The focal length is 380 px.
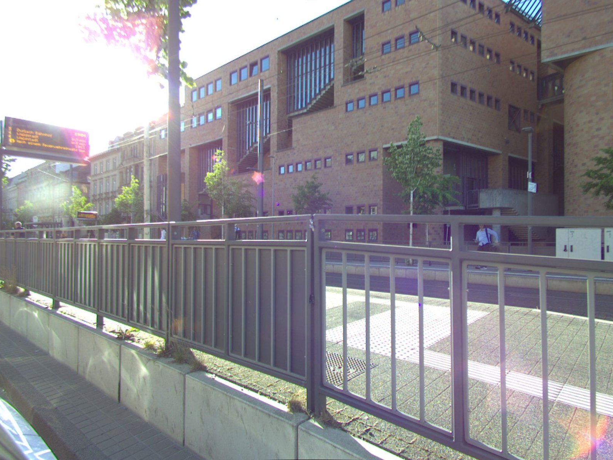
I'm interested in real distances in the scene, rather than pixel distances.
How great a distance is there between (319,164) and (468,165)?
42.9 feet

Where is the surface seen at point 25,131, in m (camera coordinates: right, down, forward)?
(-6.06, -2.06, 8.38)

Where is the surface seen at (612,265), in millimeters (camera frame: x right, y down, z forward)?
(8865, 983, 10886)

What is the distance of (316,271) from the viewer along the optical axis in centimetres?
1487

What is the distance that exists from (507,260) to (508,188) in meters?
18.6

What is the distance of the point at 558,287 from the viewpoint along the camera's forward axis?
9.48 m

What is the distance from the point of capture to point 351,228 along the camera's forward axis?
32282 millimetres

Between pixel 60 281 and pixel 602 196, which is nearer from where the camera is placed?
pixel 60 281

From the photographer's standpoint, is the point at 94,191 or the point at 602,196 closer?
the point at 602,196

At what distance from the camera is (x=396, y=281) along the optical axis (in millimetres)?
11845

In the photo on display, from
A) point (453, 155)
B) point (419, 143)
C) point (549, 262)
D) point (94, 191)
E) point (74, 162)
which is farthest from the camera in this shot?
point (94, 191)

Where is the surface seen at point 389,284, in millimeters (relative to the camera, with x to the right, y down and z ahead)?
(2427, 1529, 11036)

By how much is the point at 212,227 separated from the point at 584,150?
122 feet

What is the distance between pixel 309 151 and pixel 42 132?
92.5 ft

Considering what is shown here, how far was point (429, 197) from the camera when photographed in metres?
24.9

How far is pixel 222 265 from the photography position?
745 inches

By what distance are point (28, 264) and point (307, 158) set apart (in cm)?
3129

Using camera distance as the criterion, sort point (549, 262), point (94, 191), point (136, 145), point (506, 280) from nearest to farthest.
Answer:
1. point (506, 280)
2. point (549, 262)
3. point (136, 145)
4. point (94, 191)

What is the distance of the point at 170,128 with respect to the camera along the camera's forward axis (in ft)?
10.3

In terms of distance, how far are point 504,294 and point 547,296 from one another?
1.07m

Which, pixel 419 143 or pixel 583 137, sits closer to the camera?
pixel 419 143

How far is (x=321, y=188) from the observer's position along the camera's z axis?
34.5m

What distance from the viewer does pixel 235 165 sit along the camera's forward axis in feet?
149
